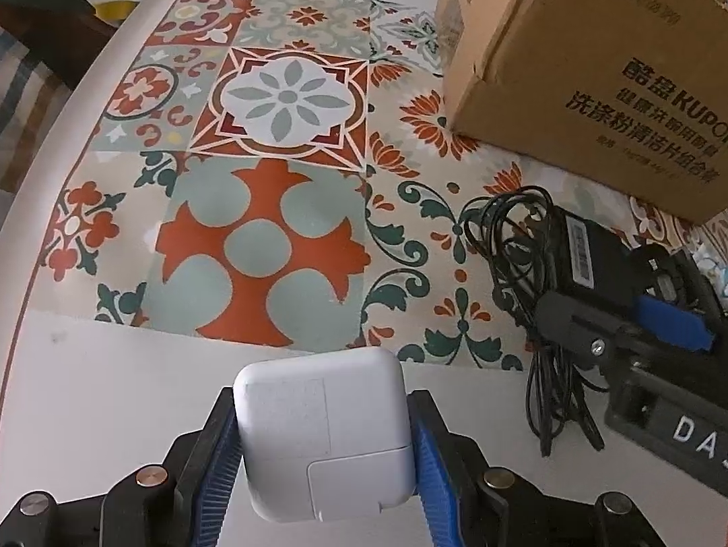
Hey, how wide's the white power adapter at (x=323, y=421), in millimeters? Close to 42 millimeters.
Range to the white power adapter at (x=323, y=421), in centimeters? About 9.8 centimeters from the camera.
